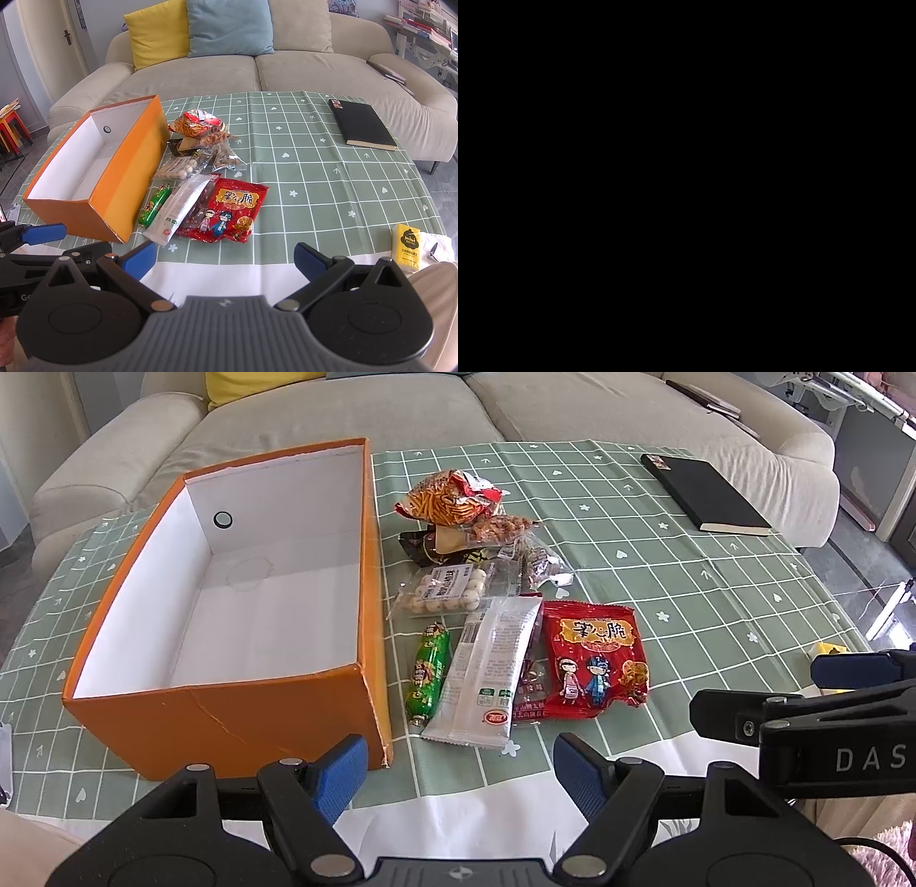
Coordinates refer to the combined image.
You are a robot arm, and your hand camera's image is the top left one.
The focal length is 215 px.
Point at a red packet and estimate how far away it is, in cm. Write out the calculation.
Location: (232, 212)
Endpoints: (207, 203), (253, 222)
Apparent size = √((253 − 207)² + (222 − 203)²) = 50 px
Real size ≈ 7.6 cm
Distance = focal length × real size ÷ apparent size = 215 × 7.6 ÷ 50 = 32.7 cm
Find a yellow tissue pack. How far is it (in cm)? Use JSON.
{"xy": [407, 248], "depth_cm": 22.7}
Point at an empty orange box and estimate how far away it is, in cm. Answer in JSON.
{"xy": [115, 197], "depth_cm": 29.1}
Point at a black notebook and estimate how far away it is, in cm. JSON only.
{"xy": [362, 125], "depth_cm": 43.7}
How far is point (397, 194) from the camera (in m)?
0.315
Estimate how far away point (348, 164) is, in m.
0.376
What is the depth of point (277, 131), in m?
0.467
